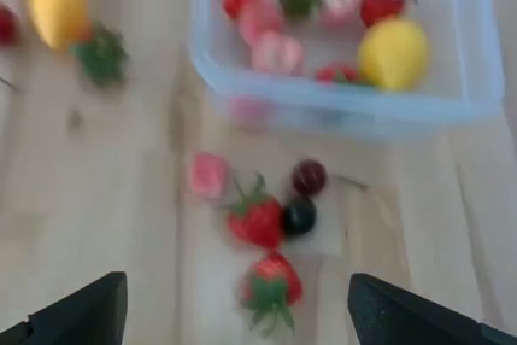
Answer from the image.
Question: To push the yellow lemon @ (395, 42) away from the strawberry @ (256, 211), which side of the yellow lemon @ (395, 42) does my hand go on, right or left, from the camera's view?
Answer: left

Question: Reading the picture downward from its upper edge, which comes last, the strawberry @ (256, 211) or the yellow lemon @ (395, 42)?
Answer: the strawberry

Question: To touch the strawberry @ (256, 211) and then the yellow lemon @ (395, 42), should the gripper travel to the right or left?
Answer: right

